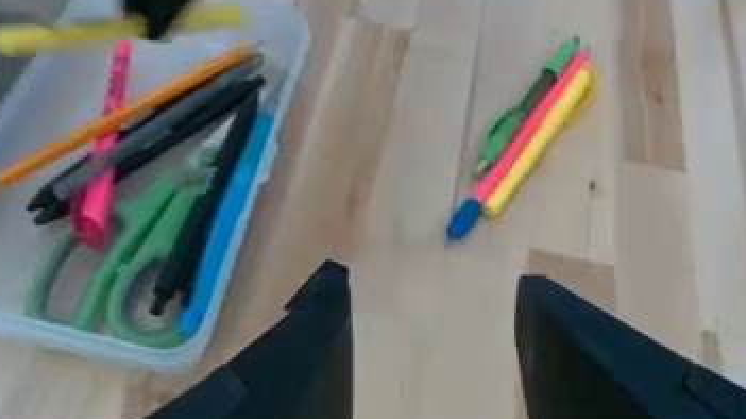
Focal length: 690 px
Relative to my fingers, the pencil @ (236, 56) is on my left.
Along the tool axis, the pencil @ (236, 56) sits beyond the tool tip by 11.8 inches.
